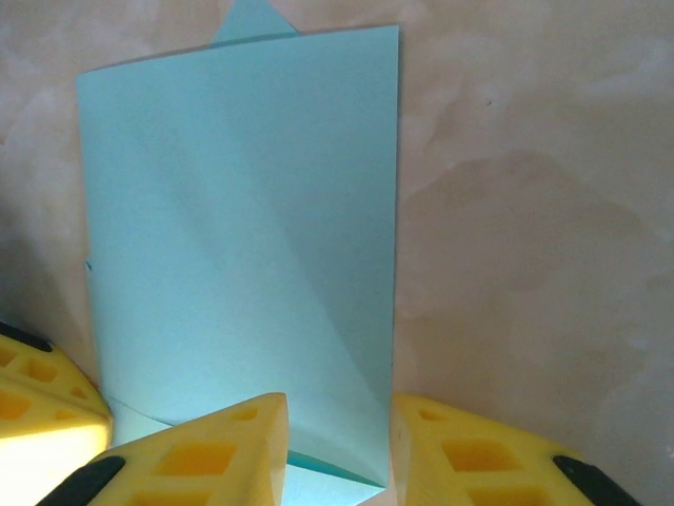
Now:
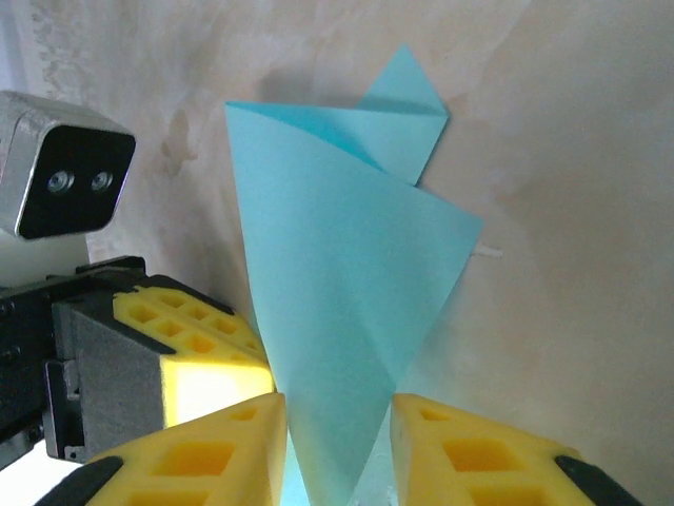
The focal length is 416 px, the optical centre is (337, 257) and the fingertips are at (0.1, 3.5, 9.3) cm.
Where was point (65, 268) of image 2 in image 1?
out of view
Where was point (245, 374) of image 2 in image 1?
[75, 439]
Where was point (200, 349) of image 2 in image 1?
[10, 413]
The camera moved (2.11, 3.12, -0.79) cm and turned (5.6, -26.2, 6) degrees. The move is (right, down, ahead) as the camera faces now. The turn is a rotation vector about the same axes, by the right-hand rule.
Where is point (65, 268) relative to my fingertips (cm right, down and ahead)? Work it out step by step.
Same point in image 1: out of view, so can't triangulate
Depth ≈ 16.7 cm
Right of the camera = (x − centre x) × depth / focal length = (65 − 337) × 16.7 / 416 = -10.9 cm
Down from the camera = (y − centre y) × depth / focal length = (268 − 257) × 16.7 / 416 = 0.4 cm
Offset = (right, down, depth) − fingertips = (-10.9, 0.4, 16.7) − (0.1, 3.5, 9.3) = (-11.0, -3.1, 7.4) cm
Between the fingers? no
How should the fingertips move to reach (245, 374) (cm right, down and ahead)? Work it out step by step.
Same point in image 1: (75, 439)
Lens distortion: small
Corrected for the turn = (75, 439) rotated by (-5.6, 26.2, -6) degrees = (306, 474)
Parallax in y = 474 − 374 = 100 px
Pixels from centre = 474 − 257 = 217 px
Depth = (focal length × move down − pixels from centre × move ahead) / parallax = (416 × 3.12 − 217 × (-0.79)) / 100 = (1297.92 − (-171.43)) / 100 = 1469.35 / 100 = 14.7 cm
Right of the camera = (x − centre x) × depth / focal length = (245 − 337) × 14.7 / 416 = -3.3 cm
Down from the camera = (y − centre y) × depth / focal length = (374 − 257) × 14.7 / 416 = 4.1 cm
Offset = (right, down, depth) − fingertips = (-3.3, 4.1, 14.7) − (0.1, 3.5, 9.3) = (-3.4, 0.6, 5.4) cm
Between the fingers? no
